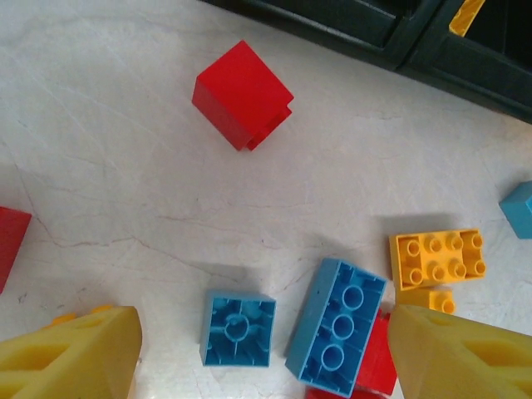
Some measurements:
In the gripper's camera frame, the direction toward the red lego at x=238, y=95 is up.
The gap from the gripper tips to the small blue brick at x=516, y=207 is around 22.6 cm.
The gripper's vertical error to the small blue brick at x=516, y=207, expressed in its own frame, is 3.2 cm down.
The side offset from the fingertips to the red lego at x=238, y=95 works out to 1.1 cm left.
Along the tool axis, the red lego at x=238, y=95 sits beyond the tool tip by 9.5 cm.
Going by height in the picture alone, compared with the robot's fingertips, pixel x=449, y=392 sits lower.
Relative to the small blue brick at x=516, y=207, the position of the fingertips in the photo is lower.
